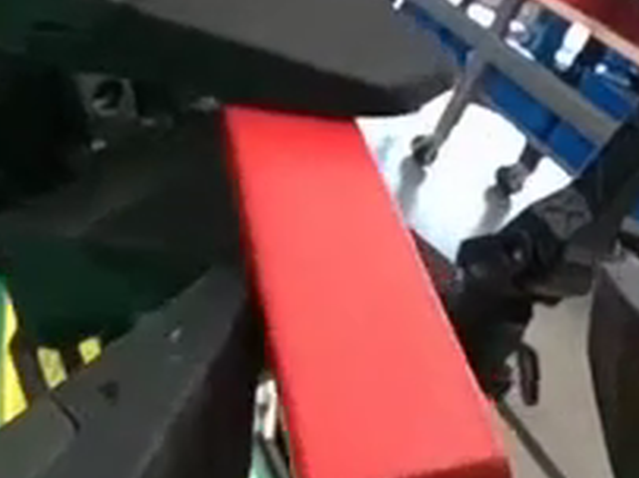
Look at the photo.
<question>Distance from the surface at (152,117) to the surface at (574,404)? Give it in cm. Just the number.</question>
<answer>330.5</answer>
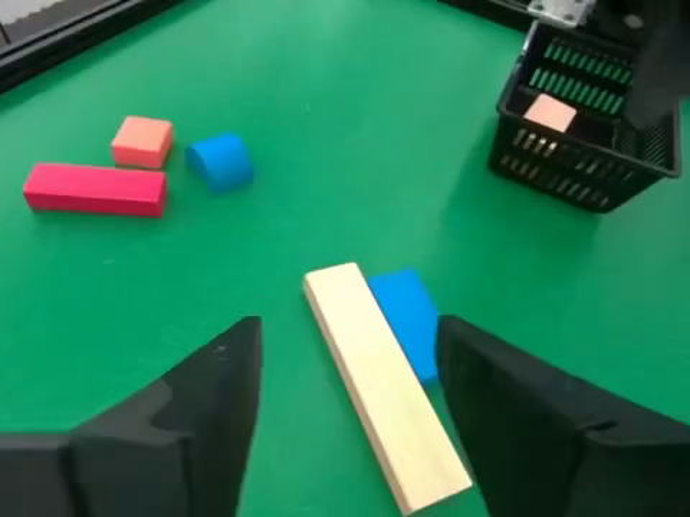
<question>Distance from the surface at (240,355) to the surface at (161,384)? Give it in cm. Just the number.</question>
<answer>1.6</answer>
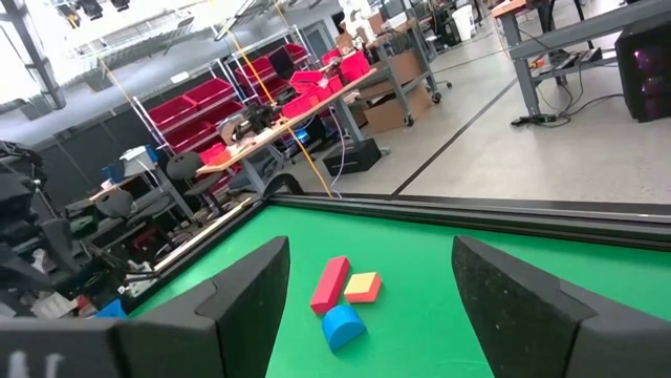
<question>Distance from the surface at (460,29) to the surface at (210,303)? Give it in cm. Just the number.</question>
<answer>567.9</answer>
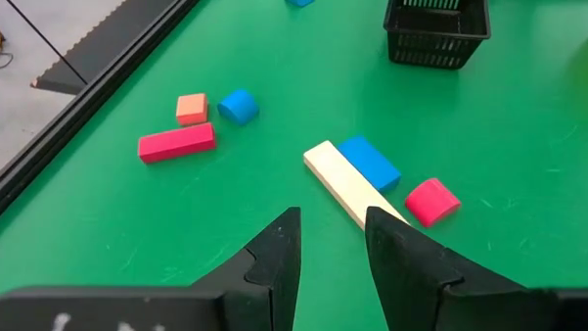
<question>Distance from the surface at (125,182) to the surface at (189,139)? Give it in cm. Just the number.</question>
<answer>7.6</answer>
